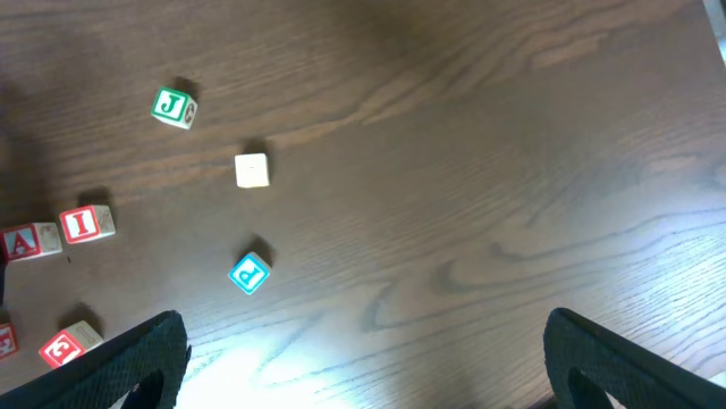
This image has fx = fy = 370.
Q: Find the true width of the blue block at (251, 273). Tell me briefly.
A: The blue block at (251, 273) measures 3.4 centimetres across.
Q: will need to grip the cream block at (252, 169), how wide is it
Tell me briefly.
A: The cream block at (252, 169) is approximately 3.3 centimetres in width.
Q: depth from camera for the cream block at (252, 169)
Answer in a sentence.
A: Judging by eye, the cream block at (252, 169) is 37.1 centimetres from the camera.
